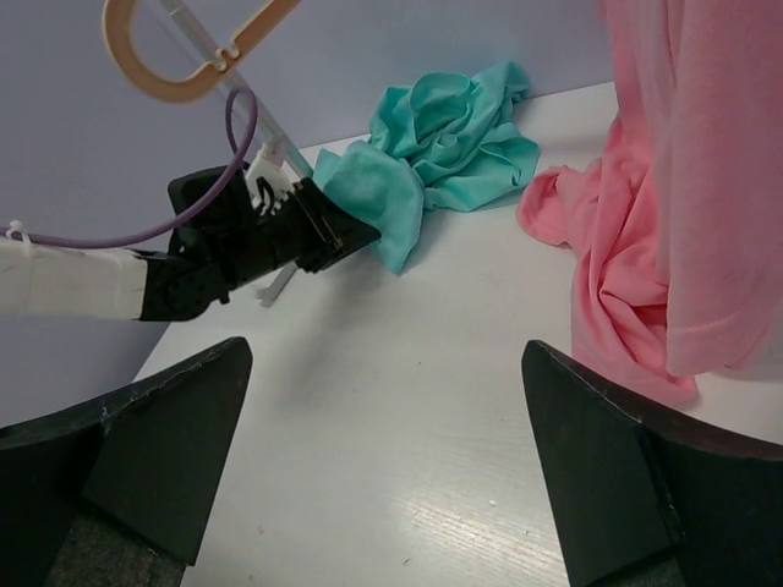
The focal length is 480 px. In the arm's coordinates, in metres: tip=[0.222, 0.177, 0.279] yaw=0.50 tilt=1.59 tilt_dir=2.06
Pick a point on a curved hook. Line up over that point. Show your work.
Curved hook: at (189, 88)
Going straight down, the gripper lands at: (592, 547)
Error right in the picture ≈ -0.167 m
Error up in the picture ≈ 0.281 m
Picture right, in the arm's axes = (cos(yaw), sin(yaw)) = (cos(0.50), sin(0.50)) = (0.878, 0.479)
Picture up, in the arm's axes = (-sin(yaw), cos(yaw)) = (-0.479, 0.878)
Move = error right × picture right + error up × picture up = -0.167 × (0.878, 0.479) + 0.281 × (-0.479, 0.878) = (-0.281, 0.167) m
Goal = tip + move = (0.222, 0.177) + (-0.281, 0.167) = (-0.059, 0.344) m
Length of the move = √((-0.281)² + 0.167²) = 0.327 m
Lined up to begin with (within 0.02 m)? 0.327 ≥ 0.02, so no
